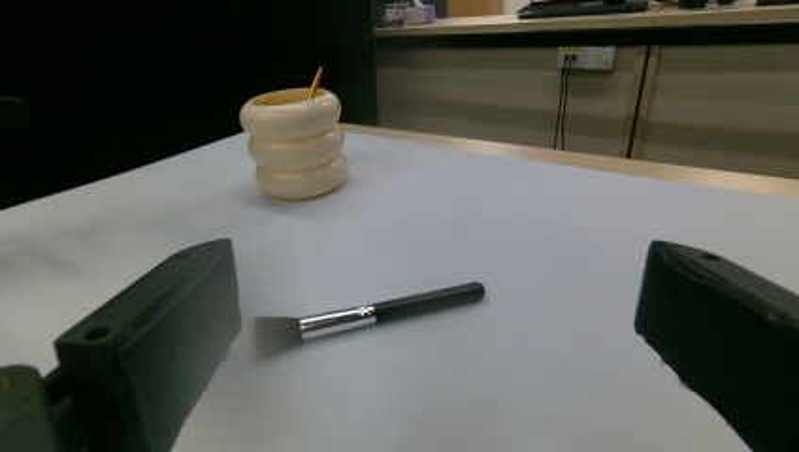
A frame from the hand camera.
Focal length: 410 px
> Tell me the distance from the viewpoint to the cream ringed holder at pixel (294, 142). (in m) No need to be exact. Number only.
0.40
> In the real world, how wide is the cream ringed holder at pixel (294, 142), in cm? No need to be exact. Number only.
9
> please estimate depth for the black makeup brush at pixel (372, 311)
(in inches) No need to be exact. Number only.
10
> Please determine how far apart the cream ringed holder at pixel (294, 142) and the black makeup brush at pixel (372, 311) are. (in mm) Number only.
215
